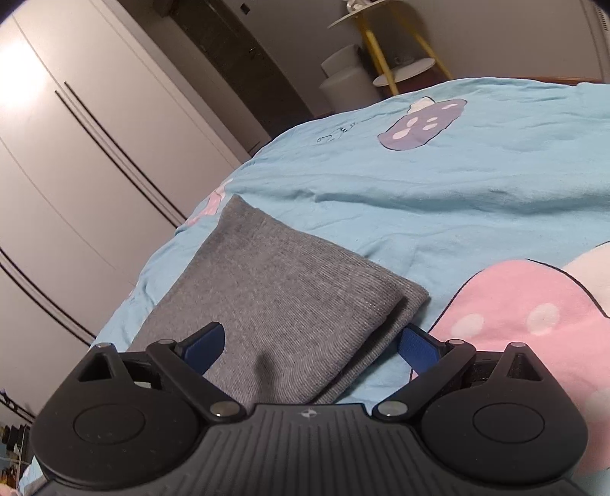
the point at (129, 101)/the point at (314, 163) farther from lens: The point at (129, 101)
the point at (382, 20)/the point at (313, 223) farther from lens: The point at (382, 20)
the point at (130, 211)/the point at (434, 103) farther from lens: The point at (130, 211)
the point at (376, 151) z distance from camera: 246 millimetres
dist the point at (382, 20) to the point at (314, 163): 1679 millimetres
